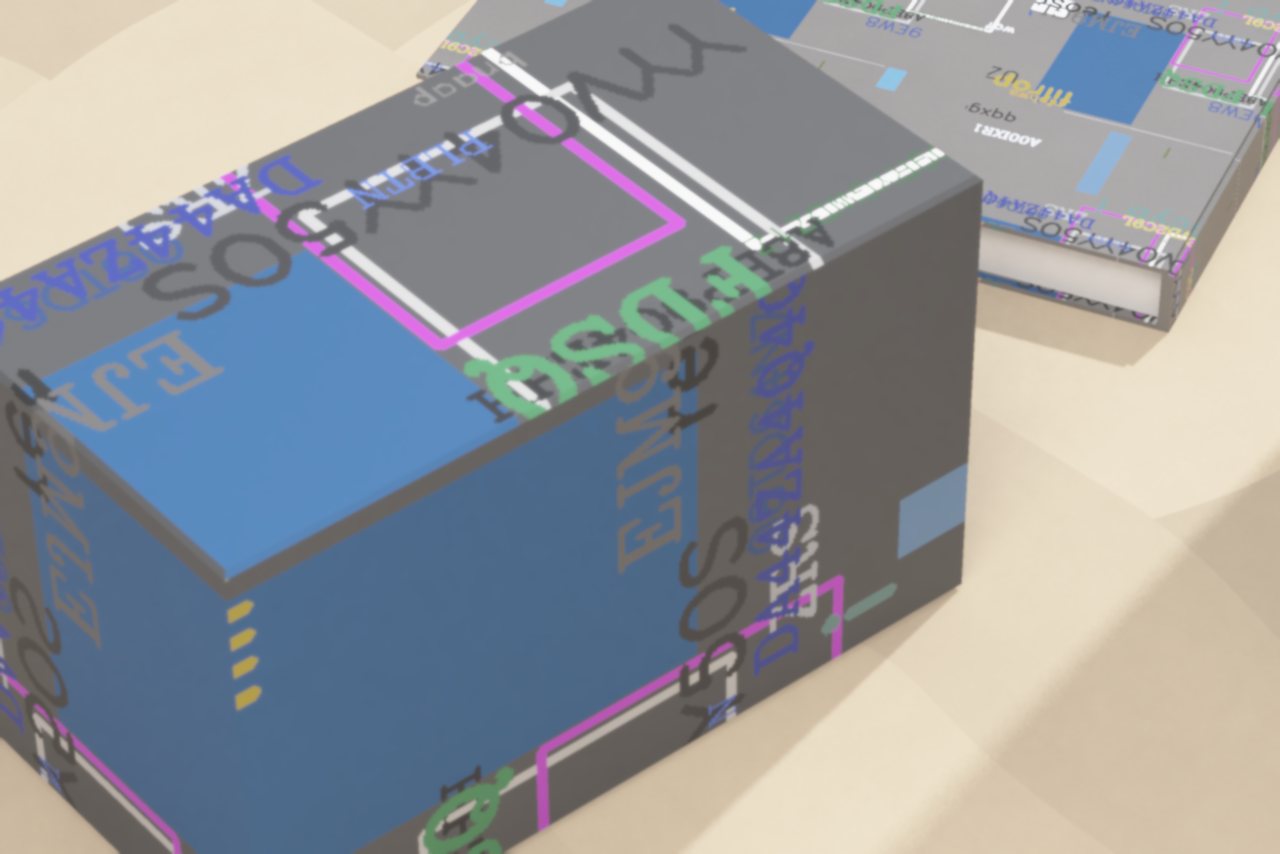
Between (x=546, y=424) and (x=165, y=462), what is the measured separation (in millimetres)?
50

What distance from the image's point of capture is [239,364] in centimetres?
57.5

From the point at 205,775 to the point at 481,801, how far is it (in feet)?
0.147

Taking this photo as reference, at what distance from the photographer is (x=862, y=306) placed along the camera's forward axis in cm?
60.2

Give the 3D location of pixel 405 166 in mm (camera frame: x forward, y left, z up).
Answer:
(608, 32, 36)

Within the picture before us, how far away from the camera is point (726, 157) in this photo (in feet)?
1.998

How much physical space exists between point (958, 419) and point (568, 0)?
5.94 inches

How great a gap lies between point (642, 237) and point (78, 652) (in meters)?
0.095

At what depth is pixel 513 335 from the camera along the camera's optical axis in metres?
0.579

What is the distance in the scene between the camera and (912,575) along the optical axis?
645 mm

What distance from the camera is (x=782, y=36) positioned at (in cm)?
74.2

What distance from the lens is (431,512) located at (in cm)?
56.4

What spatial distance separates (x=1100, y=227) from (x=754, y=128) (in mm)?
105

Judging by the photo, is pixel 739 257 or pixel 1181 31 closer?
pixel 739 257

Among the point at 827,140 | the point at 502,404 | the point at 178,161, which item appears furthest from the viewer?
the point at 178,161

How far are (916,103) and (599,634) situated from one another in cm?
15.9

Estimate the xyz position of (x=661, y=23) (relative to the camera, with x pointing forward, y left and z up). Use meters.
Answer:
(0.634, -0.003, 0.058)

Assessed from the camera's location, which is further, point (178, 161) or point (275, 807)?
point (178, 161)

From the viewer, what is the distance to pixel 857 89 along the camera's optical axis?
73.1 centimetres

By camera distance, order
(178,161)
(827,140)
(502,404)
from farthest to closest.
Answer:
(178,161)
(827,140)
(502,404)

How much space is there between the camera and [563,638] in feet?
1.957

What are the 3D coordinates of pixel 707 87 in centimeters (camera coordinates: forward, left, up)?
(62.2, -1.0, 4.8)
